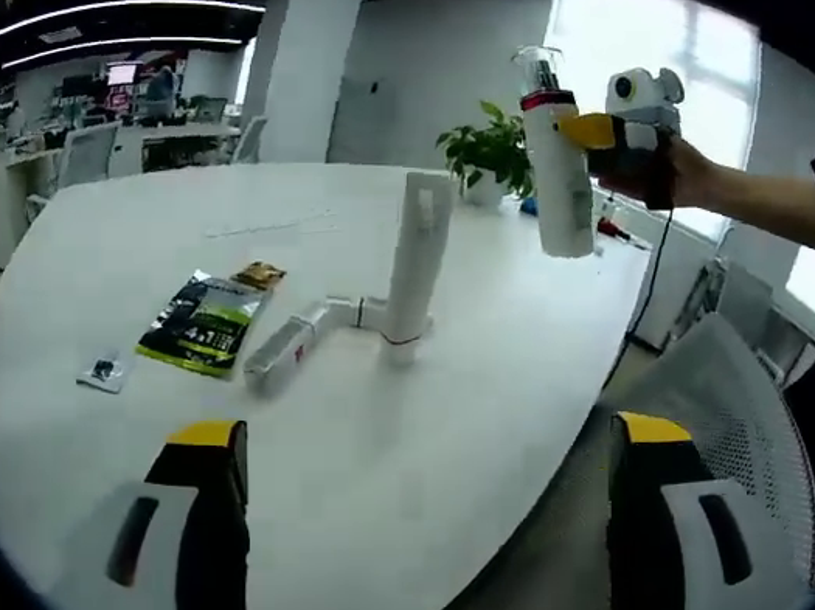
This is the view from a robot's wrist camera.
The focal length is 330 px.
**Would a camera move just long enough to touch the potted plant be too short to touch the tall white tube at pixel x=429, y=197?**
No

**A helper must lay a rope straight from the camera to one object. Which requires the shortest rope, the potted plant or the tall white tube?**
The tall white tube

